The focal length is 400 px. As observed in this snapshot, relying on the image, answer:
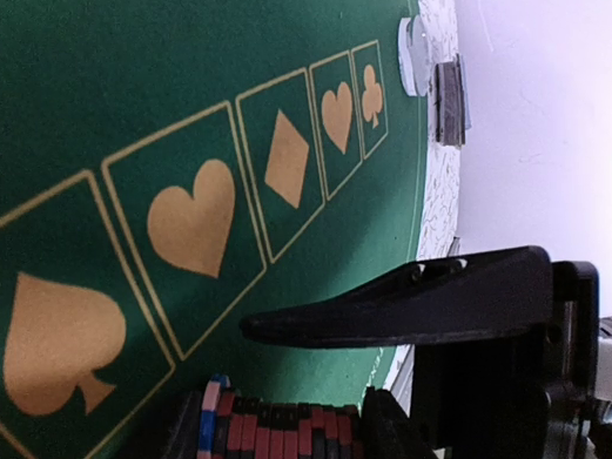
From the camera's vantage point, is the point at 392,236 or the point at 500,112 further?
the point at 500,112

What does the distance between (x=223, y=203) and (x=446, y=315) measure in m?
0.063

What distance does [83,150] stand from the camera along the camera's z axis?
2.59 inches

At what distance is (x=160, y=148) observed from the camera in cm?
8.3

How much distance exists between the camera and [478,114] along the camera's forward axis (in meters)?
0.623

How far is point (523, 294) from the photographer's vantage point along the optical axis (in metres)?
0.089

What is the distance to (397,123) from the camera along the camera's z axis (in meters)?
0.246

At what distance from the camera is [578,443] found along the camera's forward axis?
0.089m

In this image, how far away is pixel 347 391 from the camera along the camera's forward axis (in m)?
0.222

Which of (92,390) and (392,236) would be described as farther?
(392,236)

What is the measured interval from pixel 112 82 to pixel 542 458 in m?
0.135

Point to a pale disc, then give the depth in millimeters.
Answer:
(414,54), 253 millimeters

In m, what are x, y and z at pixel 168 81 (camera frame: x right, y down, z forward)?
(-0.030, -0.033, 0.081)

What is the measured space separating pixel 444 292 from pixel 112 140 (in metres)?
0.080

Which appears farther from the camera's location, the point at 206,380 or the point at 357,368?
the point at 357,368

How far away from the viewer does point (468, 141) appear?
2.131 ft

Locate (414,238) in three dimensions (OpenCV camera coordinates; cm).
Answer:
(9.0, 0.8, 32.6)

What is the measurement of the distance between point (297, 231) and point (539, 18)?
0.636 m
